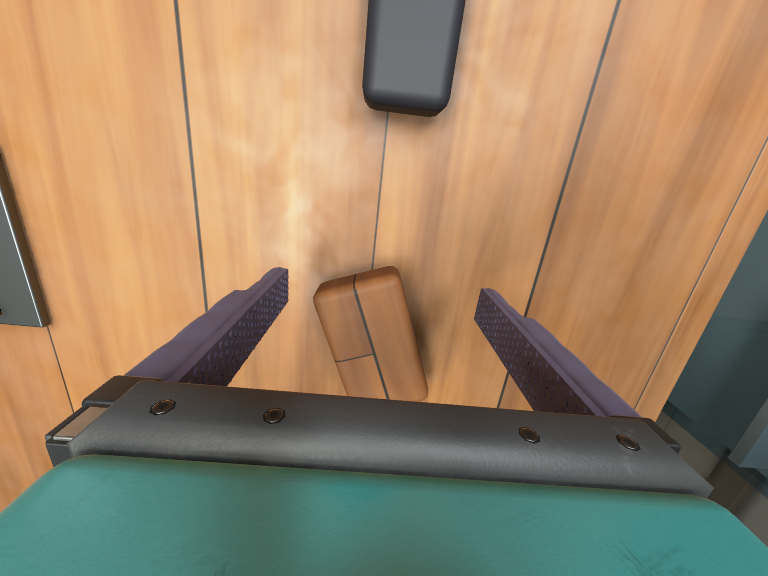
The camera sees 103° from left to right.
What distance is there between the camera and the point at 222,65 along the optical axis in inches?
8.06

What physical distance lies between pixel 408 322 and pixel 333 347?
63 mm

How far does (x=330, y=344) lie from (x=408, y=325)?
6.4 centimetres

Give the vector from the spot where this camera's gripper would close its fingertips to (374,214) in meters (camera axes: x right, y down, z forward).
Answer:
(-0.008, -0.062, 0.032)

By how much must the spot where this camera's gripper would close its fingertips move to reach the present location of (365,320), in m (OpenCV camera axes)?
(-0.014, 0.020, 0.025)

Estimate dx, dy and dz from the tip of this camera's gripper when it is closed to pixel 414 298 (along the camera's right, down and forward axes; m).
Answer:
(0.026, 0.005, 0.057)

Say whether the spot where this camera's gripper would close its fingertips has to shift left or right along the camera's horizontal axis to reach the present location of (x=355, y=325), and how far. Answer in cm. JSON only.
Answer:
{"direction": "left", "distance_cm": 2.2}

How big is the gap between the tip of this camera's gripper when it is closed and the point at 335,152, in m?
0.111

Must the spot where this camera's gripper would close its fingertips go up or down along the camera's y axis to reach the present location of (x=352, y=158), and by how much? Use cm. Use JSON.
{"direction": "up", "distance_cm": 10.0}

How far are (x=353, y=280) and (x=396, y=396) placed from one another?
10.6 cm

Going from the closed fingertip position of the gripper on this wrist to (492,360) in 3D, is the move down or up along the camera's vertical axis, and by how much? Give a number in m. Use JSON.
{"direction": "down", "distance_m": 0.064}

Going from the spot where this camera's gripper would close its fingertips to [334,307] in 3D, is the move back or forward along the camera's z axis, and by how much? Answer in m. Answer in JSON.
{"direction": "forward", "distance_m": 0.021}

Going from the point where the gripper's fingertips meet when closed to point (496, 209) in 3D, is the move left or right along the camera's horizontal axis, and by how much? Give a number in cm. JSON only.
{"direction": "right", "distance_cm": 8.8}

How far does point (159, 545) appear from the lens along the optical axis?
4.3 centimetres

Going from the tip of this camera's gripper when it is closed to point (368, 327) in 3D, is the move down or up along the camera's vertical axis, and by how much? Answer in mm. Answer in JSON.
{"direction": "down", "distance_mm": 26}

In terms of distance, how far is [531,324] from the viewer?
0.514 feet

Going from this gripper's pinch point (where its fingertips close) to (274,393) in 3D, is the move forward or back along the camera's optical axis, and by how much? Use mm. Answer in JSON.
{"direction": "back", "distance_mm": 134}

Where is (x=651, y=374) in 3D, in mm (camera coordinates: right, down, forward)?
(260, 84, 297)

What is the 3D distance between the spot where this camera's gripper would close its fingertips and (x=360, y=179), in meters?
0.091

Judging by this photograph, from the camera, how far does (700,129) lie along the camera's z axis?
0.222 meters
